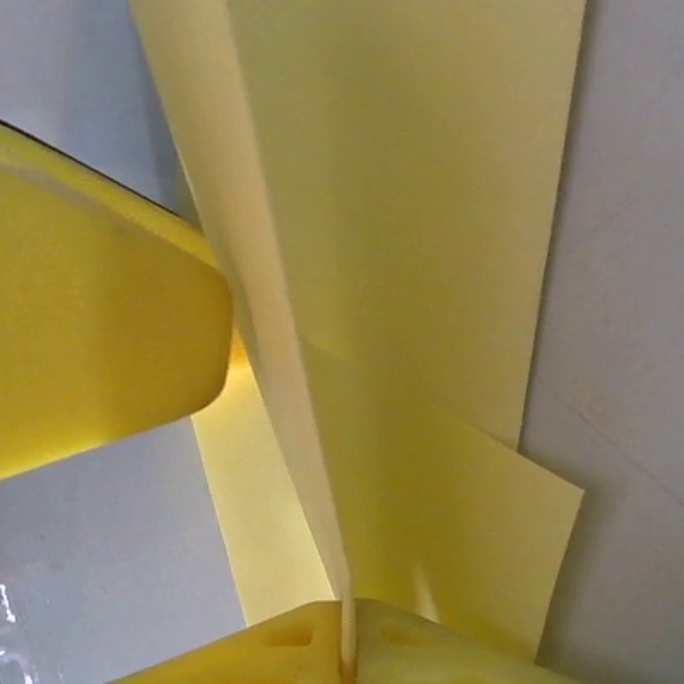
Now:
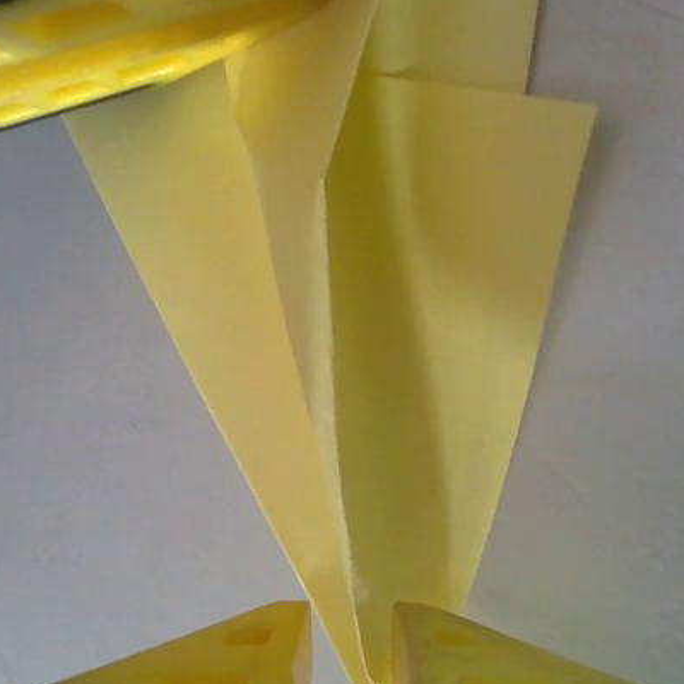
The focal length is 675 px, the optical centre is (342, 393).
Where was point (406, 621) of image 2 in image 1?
on the gripper
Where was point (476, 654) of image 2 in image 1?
on the gripper
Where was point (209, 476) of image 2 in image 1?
out of view
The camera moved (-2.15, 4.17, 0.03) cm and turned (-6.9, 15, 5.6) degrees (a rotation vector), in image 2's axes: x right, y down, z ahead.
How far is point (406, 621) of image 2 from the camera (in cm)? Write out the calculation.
Same point in image 1: it moves with the camera, so can't triangulate
Depth ≈ 8.3 cm
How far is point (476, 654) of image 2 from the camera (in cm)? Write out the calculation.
Same point in image 1: it moves with the camera, so can't triangulate
Depth ≈ 7.5 cm
